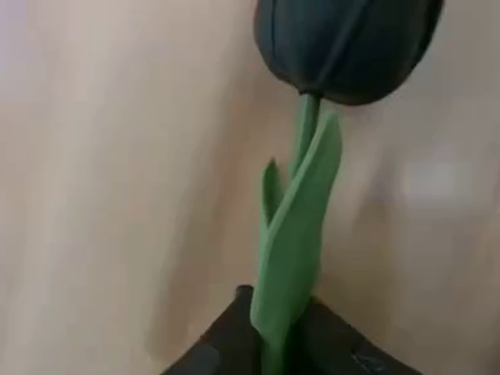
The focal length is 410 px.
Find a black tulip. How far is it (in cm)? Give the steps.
Position in the image: (343, 46)
Opposite edges: (261, 52), (424, 52)
Size in pixels = 424 - 261 = 163 px
Actual size: about 3.4 cm
Depth = focal length * actual size / size in pixels = 410 * 3.4 / 163 = 8.6 cm
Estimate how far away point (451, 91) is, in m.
0.102
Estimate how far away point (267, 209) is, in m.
0.104
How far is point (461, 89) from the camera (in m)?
0.102
